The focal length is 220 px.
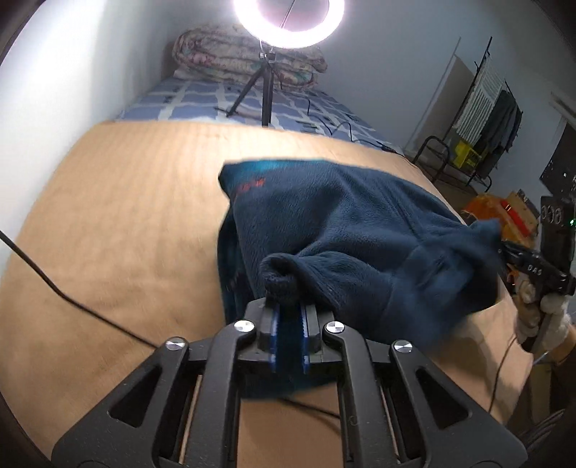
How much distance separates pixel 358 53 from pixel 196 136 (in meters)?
1.625

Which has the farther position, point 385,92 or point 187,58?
point 385,92

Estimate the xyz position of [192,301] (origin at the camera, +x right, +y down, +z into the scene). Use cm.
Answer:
(-8.3, 6.2, 17.5)

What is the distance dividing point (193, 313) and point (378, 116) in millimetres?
2140

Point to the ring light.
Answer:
(288, 25)

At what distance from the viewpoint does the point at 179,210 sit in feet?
0.792

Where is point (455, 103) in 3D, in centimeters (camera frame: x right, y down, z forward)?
(189.5, -143.0, 168.2)

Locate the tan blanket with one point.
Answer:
(126, 223)

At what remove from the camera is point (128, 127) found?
33.4 cm

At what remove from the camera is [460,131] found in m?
1.517

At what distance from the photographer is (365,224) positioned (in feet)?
0.518

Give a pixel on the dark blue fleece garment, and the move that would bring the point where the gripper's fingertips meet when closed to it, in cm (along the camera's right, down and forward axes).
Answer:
(360, 245), offset (4.7, -2.5, 1.0)

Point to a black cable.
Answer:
(54, 288)

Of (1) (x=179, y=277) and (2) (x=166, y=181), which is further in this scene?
(2) (x=166, y=181)

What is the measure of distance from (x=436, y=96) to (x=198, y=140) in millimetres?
2435

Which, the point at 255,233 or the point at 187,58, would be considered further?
the point at 187,58

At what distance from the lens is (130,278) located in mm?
165

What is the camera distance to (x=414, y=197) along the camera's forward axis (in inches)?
8.32

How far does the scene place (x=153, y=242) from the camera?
20.1 cm

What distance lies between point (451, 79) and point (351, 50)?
4.251 feet

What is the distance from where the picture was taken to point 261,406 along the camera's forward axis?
0.132 metres
